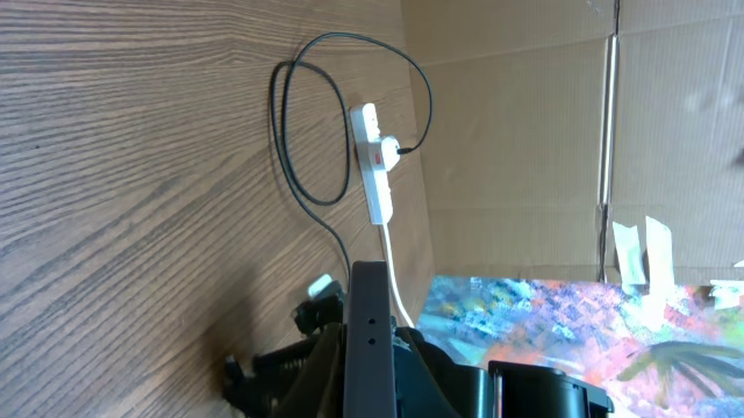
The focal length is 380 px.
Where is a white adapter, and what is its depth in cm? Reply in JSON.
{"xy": [376, 149], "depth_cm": 59.5}
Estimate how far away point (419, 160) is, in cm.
97.7
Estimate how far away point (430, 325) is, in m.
1.212
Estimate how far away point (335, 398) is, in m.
0.066
